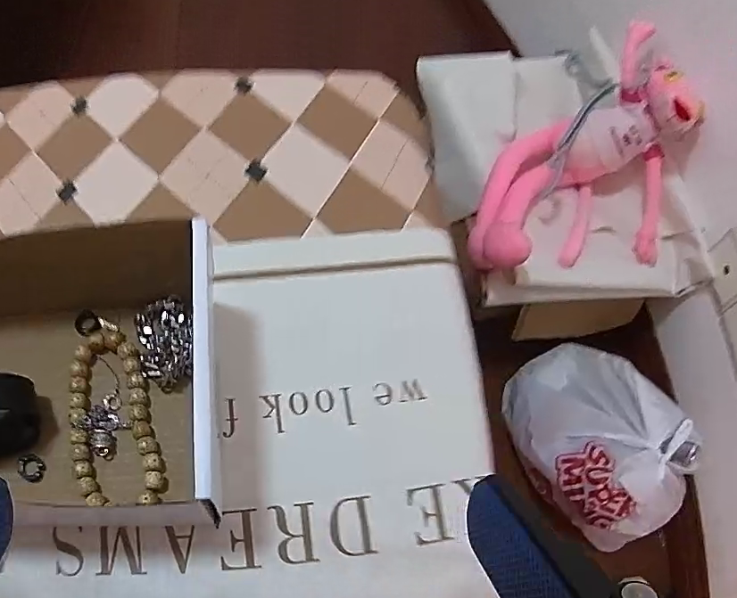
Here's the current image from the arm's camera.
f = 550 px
In this picture, how far from the camera is the surface at [704, 369]? Answer in metres. Format: JSON
Answer:
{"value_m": 0.69}
I want to know how far the surface at [399, 45] is from the camera. Answer in metres. Format: JSON
Answer:
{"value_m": 1.21}
Distance from camera: which is greater, the surface at [30, 308] or the surface at [525, 46]? Format: JSON
Answer:
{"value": "surface at [525, 46]"}
Distance of the surface at [45, 70] from the lens? Answer in metres. Format: JSON
Answer:
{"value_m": 1.01}
